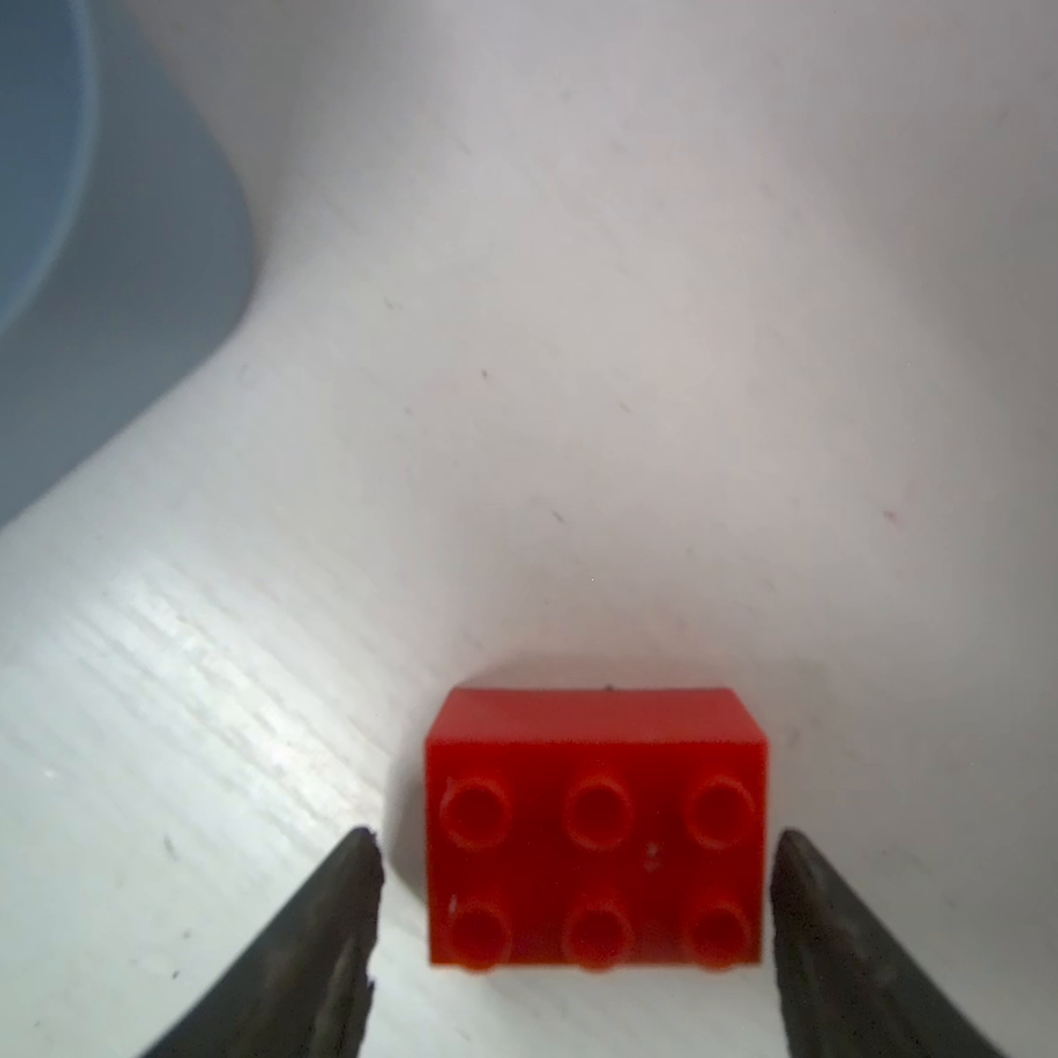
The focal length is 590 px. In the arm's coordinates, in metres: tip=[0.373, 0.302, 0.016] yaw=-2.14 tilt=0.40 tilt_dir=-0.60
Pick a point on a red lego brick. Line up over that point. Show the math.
Red lego brick: at (594, 824)
Going straight down, the gripper lands at: (564, 863)
Error right in the image: about 0.003 m
Error up in the image: about 0.015 m
Image right, in the arm's axes = (cos(yaw), sin(yaw)) = (cos(-2.14), sin(-2.14)) = (-0.539, -0.842)
Image up, in the arm's axes = (-sin(yaw), cos(yaw)) = (0.842, -0.539)
Move = error right * image right + error up * image up = 0.003 * (-0.539, -0.842) + 0.015 * (0.842, -0.539) = (0.011, -0.011) m
Target = tip + move = (0.373, 0.302) + (0.011, -0.011) = (0.384, 0.291) m
Length of the move = sqrt(0.011^2 + (-0.011)^2) = 0.016 m
Lined up already (within 0.02 m)? 0.016 < 0.02, so yes
